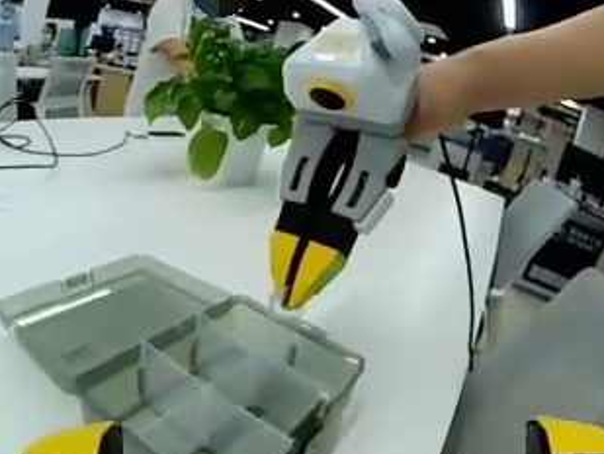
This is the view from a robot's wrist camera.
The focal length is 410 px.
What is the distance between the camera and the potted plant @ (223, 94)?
686 millimeters
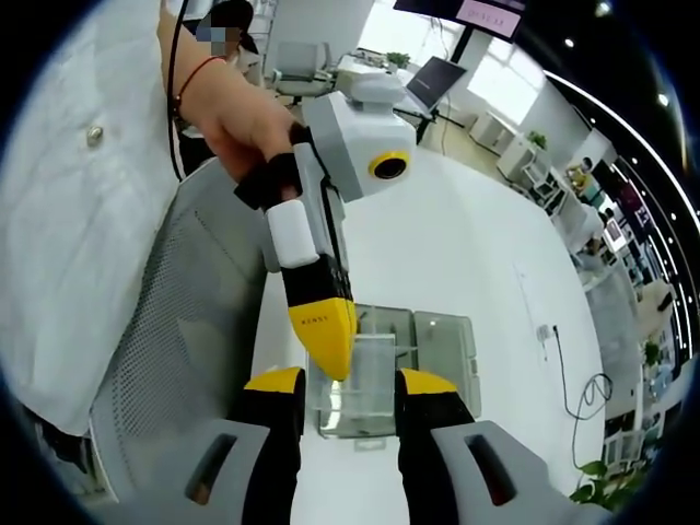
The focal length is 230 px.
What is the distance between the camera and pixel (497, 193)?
730 millimeters
